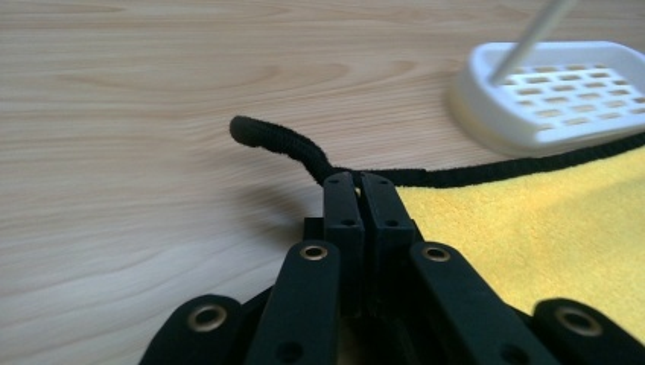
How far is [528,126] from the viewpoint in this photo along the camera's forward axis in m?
0.16

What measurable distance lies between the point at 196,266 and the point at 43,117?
0.314 ft

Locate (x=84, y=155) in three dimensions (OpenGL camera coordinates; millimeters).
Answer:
(-95, 11, -131)

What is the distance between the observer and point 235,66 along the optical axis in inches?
7.10

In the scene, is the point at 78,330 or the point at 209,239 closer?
the point at 78,330

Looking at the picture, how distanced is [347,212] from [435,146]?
0.11 meters

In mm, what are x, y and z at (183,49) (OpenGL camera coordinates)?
(-77, 73, -180)

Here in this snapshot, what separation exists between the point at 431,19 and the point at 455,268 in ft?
0.82

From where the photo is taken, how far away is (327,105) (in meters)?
0.18

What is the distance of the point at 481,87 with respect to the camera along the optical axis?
166 mm

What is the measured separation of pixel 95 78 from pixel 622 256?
0.866ft

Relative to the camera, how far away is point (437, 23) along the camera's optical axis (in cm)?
25.6

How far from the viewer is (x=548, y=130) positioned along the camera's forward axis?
17.6cm

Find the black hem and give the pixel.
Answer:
(358, 181)

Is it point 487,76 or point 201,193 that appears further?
point 487,76

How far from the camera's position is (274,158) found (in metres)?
0.15

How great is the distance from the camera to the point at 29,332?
0.10 metres

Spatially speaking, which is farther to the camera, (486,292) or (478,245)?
(478,245)
